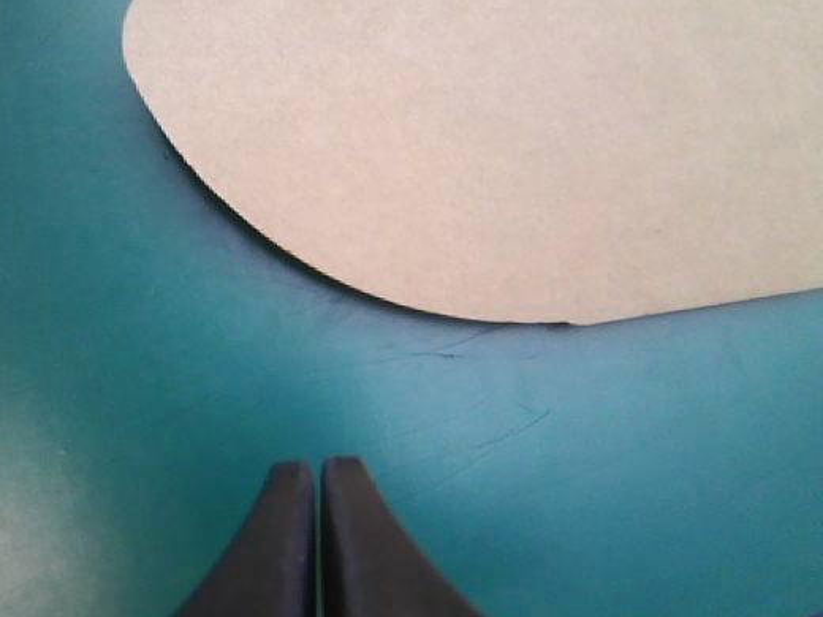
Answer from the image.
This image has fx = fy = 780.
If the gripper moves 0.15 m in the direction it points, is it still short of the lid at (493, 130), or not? no
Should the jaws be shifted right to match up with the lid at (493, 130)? yes
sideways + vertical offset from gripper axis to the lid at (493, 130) 0.043 m right; 0.046 m up
